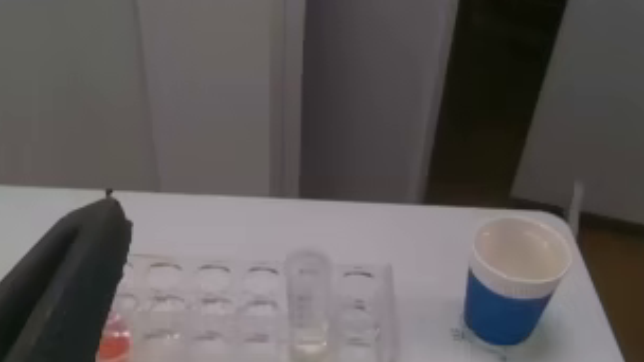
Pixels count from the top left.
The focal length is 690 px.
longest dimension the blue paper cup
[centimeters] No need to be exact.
Around 10 centimeters long.

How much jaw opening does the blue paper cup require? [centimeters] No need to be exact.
Probably around 6 centimeters.

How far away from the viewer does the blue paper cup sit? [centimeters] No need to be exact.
53 centimeters, roughly.

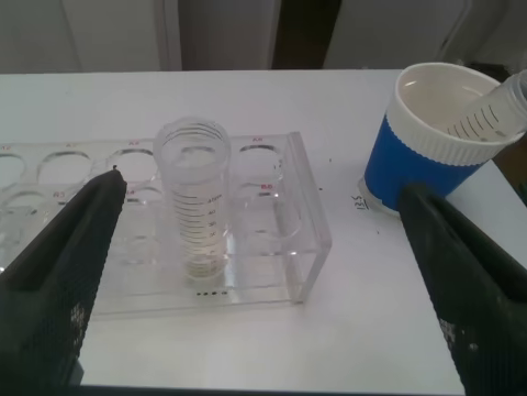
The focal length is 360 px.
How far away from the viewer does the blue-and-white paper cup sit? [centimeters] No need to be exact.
21 centimeters, roughly.

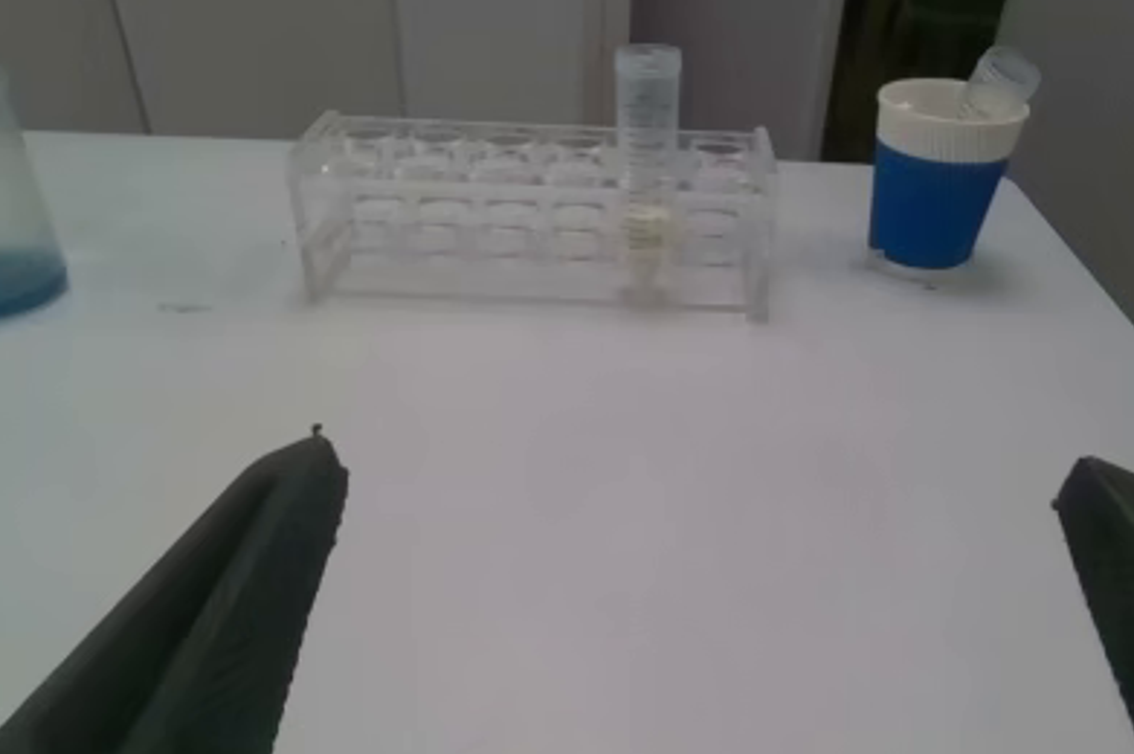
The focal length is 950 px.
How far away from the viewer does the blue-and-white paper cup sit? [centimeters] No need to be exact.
48 centimeters, roughly.

